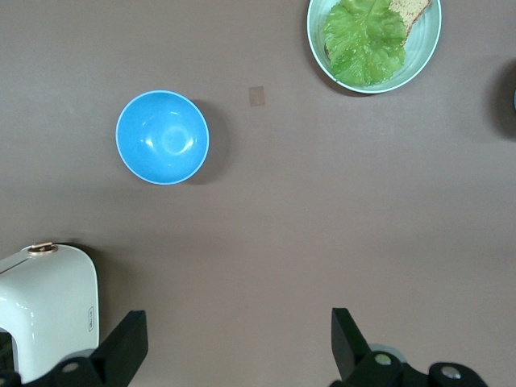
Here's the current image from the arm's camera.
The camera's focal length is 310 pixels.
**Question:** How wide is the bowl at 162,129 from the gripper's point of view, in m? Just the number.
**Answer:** 0.133

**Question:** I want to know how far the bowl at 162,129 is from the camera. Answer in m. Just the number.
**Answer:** 0.488

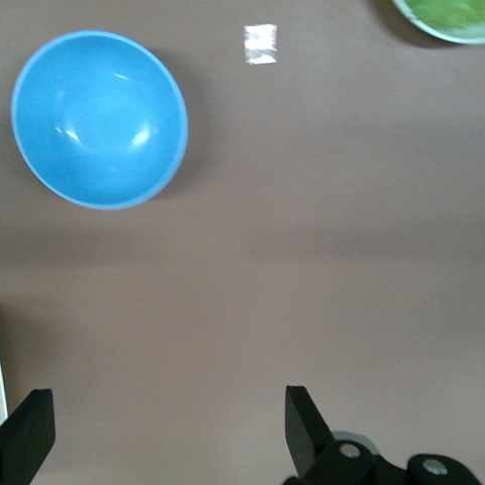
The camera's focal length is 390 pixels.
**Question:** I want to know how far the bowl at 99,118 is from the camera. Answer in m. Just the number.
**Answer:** 0.346

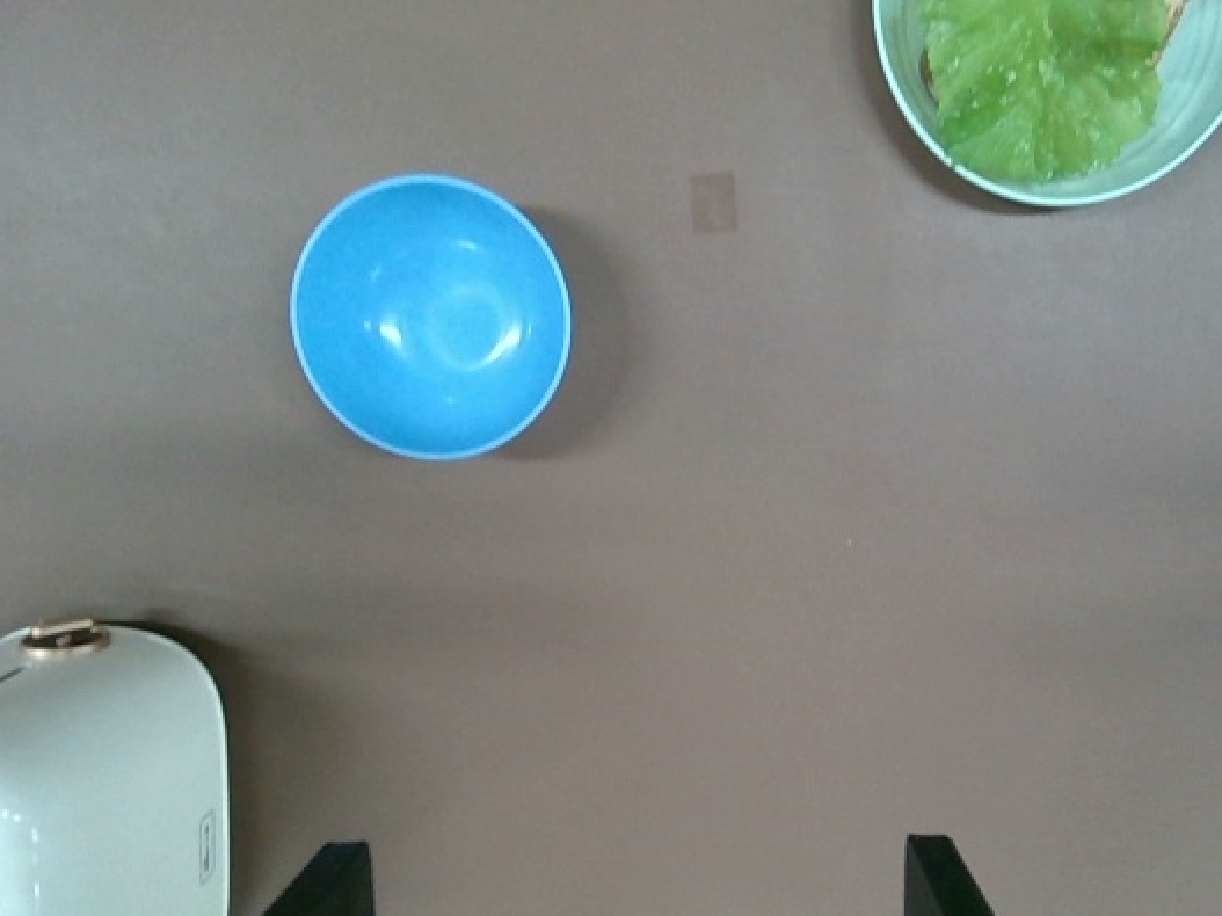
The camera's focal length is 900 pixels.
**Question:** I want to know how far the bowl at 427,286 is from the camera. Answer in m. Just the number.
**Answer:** 0.469

